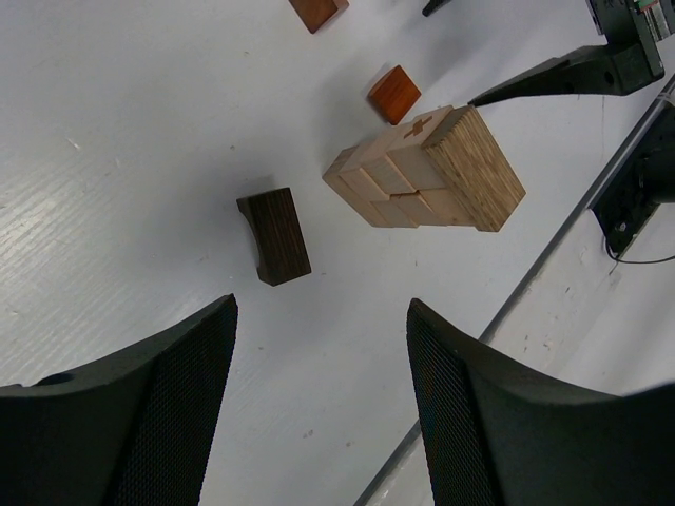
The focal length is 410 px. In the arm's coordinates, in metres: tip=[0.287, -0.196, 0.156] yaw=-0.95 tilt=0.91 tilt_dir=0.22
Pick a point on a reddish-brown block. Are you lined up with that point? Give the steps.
Reddish-brown block: at (394, 94)
Where the gripper would land, going straight down: (231, 268)
Gap right in the image ≈ 0.120 m
Gap up in the image ≈ 0.130 m
Image right, in the arm's axes = (cos(yaw), sin(yaw)) = (cos(-0.95), sin(-0.95)) = (0.582, -0.813)
Image up, in the arm's axes = (-sin(yaw), cos(yaw)) = (0.813, 0.582)
Move = gap right × image right + gap up × image up = 0.120 × (0.582, -0.813) + 0.130 × (0.813, 0.582) = (0.176, -0.022) m
New position = tip + move = (0.287, -0.196) + (0.176, -0.022) = (0.463, -0.218) m
Distance to move = √(0.176² + (-0.022)²) = 0.177 m
Lined up (within 0.02 m)? 0.177 ≥ 0.02, so no
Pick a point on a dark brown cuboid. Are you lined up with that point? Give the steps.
Dark brown cuboid: at (270, 213)
Where the gripper would land, going straight down: (231, 268)
Gap right in the image ≈ 0.020 m
Gap up in the image ≈ 0.038 m
Image right, in the arm's axes = (cos(yaw), sin(yaw)) = (cos(-0.95), sin(-0.95)) = (0.582, -0.813)
Image up, in the arm's axes = (-sin(yaw), cos(yaw)) = (0.813, 0.582)
Move = gap right × image right + gap up × image up = 0.020 × (0.582, -0.813) + 0.038 × (0.813, 0.582) = (0.043, 0.006) m
New position = tip + move = (0.287, -0.196) + (0.043, 0.006) = (0.330, -0.190) m
Distance to move = √(0.043² + 0.006²) = 0.043 m
Lined up (within 0.02 m)? 0.043 ≥ 0.02, so no
